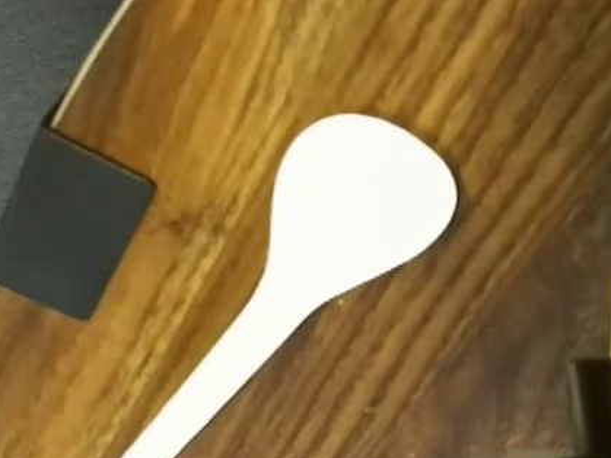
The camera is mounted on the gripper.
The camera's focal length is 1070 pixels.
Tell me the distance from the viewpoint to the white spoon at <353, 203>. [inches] ~9 in
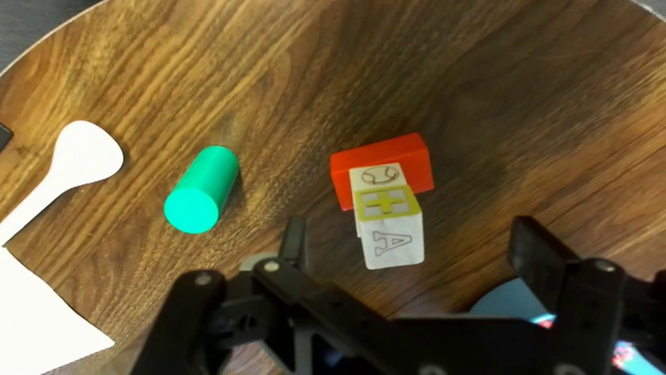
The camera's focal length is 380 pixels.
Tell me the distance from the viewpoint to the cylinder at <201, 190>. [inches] ~8 in
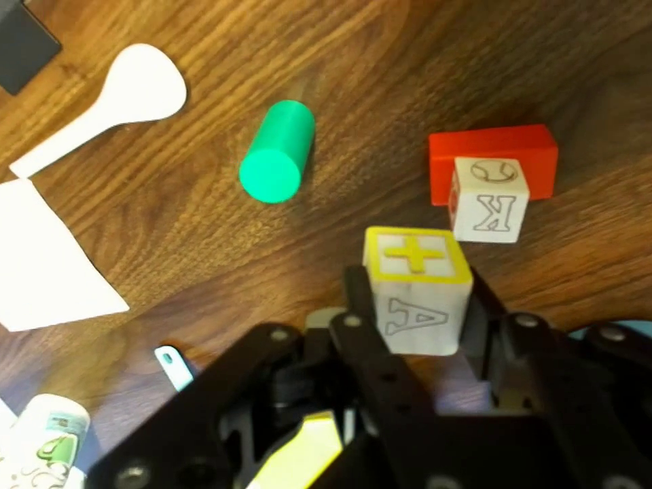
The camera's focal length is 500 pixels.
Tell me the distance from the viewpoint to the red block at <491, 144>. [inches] ~10 in
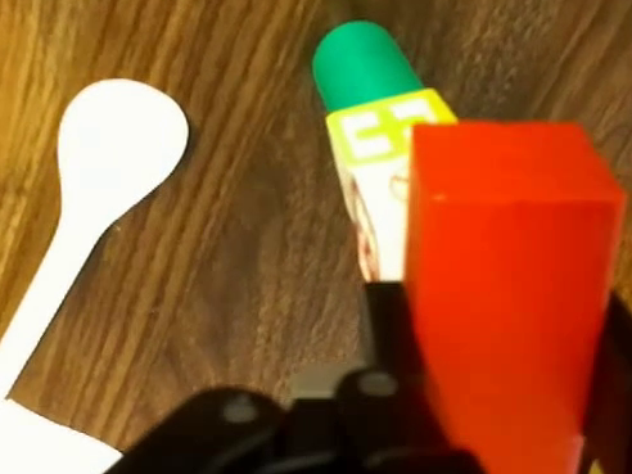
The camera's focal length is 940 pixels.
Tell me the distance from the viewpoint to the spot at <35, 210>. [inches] ~12 in
